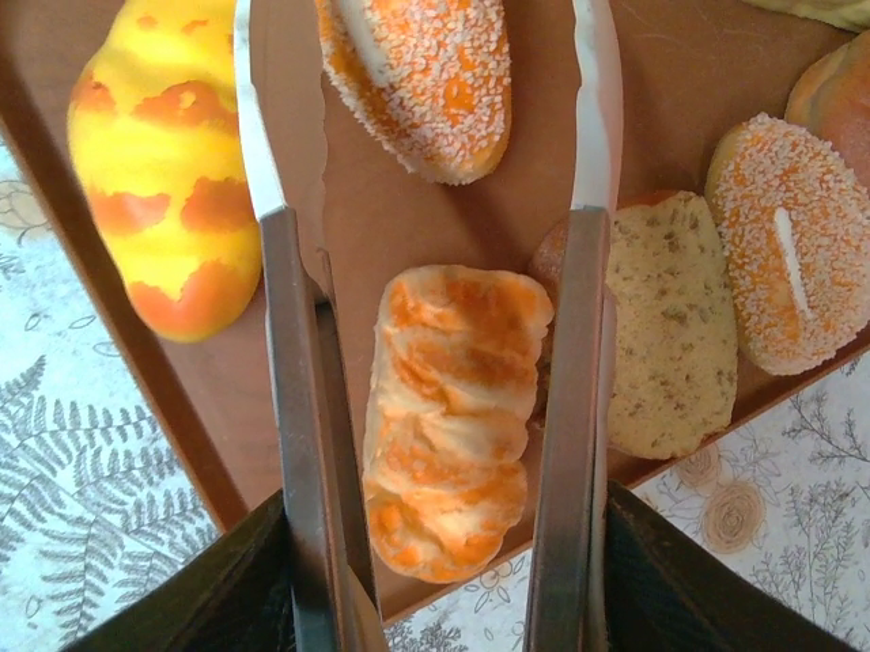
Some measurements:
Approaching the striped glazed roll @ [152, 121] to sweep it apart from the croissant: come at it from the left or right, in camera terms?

right

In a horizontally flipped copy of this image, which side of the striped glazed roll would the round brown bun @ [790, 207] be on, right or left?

left

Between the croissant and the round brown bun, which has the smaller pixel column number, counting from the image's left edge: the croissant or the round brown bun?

the croissant

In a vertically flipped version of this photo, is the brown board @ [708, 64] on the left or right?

right

